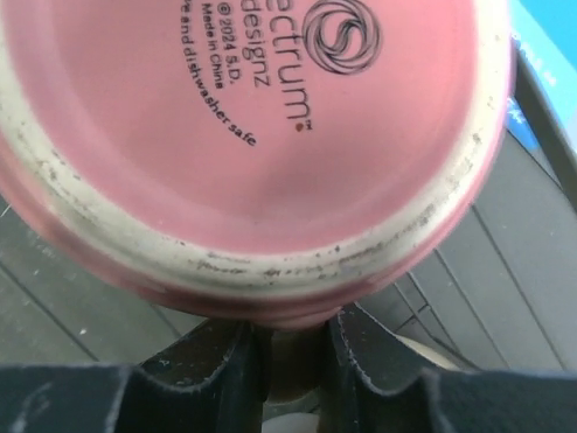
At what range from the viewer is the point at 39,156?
0.206 feet

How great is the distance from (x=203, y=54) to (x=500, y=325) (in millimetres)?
265

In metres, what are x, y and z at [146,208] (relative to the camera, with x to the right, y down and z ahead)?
(-0.020, -0.001, 0.067)

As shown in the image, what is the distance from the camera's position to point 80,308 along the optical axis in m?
0.198

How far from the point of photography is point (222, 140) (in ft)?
0.227

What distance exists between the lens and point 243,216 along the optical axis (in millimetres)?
70

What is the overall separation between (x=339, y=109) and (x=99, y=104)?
35 millimetres

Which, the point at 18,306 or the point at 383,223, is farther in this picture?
the point at 18,306

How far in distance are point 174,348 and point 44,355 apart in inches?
5.62

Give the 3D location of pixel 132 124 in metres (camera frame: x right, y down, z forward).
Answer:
(-0.022, -0.013, 0.066)

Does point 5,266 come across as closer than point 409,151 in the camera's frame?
No

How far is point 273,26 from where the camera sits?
0.225 feet

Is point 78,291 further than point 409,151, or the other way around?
point 78,291

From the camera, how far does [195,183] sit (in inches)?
2.71

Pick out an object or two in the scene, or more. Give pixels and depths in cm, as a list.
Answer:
- pink mug [237,107]: 6.9 cm

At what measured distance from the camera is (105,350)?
0.667ft

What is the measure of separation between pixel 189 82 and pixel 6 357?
179mm

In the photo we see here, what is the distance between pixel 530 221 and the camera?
27.3 centimetres
